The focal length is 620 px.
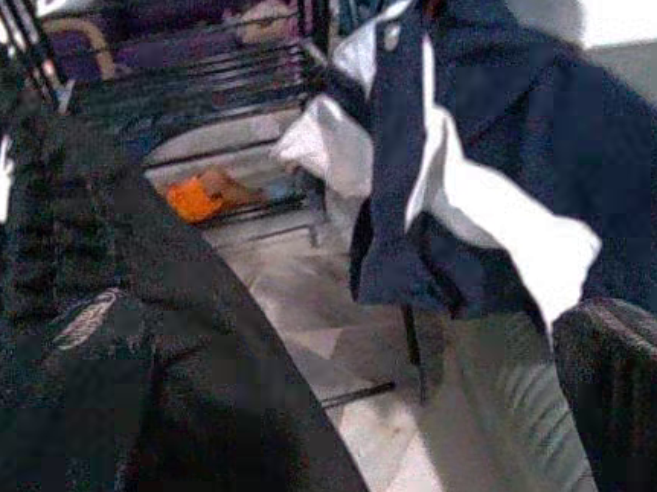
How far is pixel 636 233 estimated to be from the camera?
1.344ft

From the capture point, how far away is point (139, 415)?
91 millimetres

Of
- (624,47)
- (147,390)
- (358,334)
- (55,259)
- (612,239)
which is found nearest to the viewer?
(147,390)

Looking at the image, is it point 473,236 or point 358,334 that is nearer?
point 473,236

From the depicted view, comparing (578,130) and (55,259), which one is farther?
(578,130)

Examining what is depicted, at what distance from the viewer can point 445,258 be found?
0.457 meters

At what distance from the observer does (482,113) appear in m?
0.424

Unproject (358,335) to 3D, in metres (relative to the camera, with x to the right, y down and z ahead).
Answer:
(0.055, 0.165, 1.103)

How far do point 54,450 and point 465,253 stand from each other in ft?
1.350

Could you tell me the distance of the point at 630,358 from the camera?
7.9 cm

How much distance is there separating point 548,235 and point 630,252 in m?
0.054

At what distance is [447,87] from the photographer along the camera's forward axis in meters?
0.419

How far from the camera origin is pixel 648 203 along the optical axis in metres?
0.401

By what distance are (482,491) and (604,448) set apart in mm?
835

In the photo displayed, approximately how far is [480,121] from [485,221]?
0.229 ft

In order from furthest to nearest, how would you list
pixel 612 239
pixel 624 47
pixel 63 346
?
pixel 624 47 → pixel 612 239 → pixel 63 346

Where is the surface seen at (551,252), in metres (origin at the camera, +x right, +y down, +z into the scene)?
(0.152, 0.005, 0.422)

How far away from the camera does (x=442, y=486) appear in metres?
0.851

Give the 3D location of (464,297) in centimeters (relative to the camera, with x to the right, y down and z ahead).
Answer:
(10.2, 4.0, 46.2)

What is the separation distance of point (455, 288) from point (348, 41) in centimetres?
22.3

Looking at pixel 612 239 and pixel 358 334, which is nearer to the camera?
pixel 612 239

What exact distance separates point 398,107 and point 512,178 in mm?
94

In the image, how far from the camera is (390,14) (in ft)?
1.544
